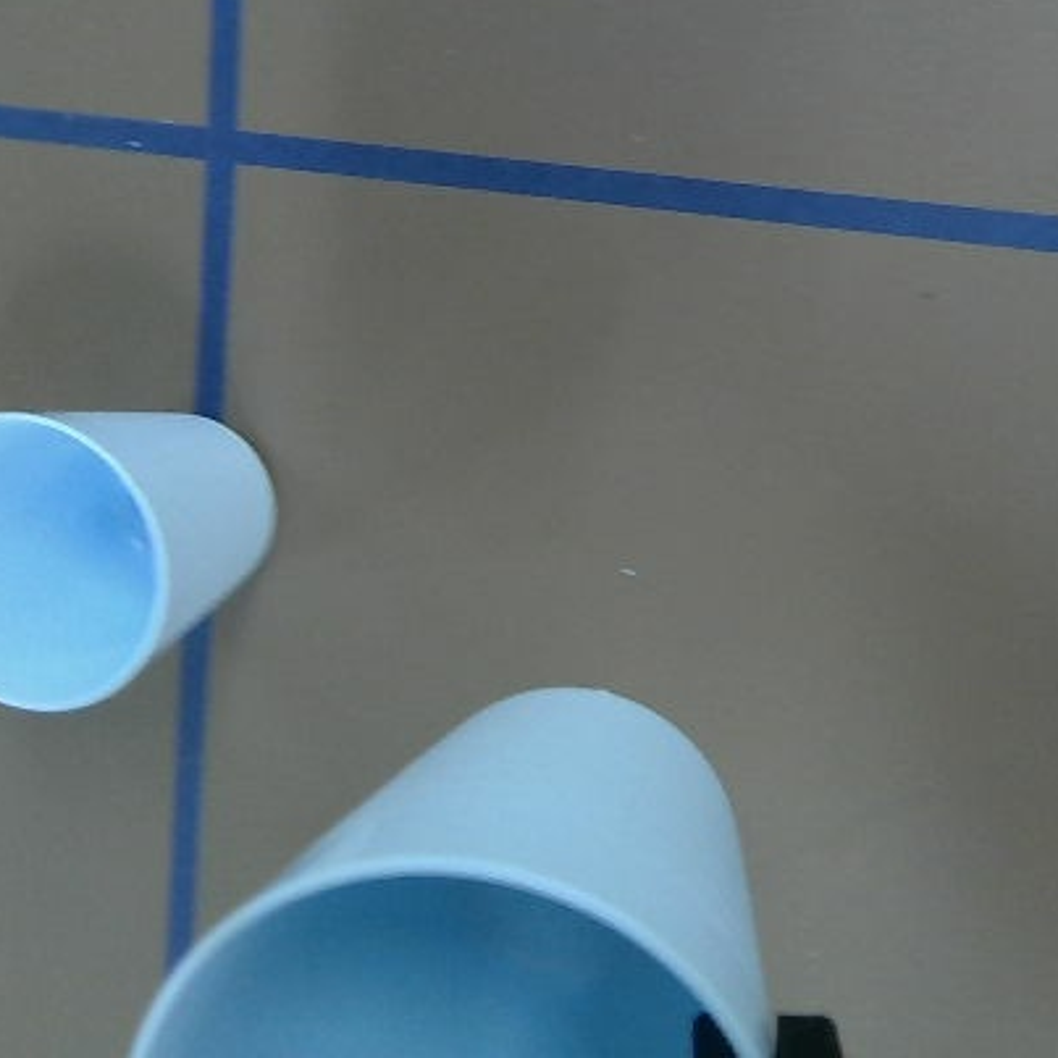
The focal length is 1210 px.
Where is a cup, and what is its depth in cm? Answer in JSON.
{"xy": [64, 544], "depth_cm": 36.1}
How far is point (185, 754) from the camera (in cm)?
40.3
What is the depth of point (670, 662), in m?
0.371
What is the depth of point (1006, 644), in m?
0.354
